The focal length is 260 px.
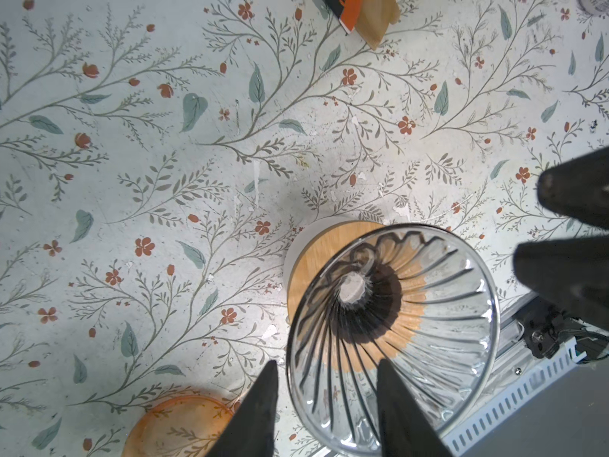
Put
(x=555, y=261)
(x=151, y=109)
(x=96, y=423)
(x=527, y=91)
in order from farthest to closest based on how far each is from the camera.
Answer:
(x=527, y=91), (x=96, y=423), (x=151, y=109), (x=555, y=261)

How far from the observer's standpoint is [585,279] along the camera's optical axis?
0.060 meters

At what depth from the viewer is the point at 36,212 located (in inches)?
9.11

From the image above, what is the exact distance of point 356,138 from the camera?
0.851ft

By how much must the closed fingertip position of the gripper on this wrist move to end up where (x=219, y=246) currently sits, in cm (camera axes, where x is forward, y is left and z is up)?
(15.9, 8.8, 3.4)

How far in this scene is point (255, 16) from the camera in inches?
9.32

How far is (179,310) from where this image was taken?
254 mm

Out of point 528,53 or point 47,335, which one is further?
point 528,53

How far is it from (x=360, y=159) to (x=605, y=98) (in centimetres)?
33.7

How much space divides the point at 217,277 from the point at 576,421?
53.2 cm

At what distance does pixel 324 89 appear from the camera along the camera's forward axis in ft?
0.822

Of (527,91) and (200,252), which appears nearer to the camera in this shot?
(200,252)

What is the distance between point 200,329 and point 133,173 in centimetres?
14.6

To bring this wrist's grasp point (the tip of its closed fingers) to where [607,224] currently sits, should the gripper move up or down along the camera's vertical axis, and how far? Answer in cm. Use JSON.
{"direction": "up", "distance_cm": 5.2}

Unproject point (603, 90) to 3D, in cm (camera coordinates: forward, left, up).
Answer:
(29.2, -37.8, 16.3)

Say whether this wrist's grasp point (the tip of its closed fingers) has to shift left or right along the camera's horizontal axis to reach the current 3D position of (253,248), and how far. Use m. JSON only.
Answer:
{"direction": "left", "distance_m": 0.056}

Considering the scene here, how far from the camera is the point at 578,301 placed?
64mm

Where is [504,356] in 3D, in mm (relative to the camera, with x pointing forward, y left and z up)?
(311, -260, -156)

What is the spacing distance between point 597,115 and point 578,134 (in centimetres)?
3.6

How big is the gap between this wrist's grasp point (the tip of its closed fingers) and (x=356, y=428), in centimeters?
5.7

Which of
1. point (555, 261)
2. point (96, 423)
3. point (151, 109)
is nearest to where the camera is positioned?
point (555, 261)

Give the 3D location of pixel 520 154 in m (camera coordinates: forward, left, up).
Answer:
(0.286, -0.260, 0.083)

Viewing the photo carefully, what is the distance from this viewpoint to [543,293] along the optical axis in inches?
2.82

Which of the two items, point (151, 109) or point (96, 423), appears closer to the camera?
point (151, 109)

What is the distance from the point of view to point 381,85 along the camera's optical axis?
257mm

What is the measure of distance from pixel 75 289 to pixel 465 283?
1.006 feet

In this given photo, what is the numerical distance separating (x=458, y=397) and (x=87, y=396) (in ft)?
1.017
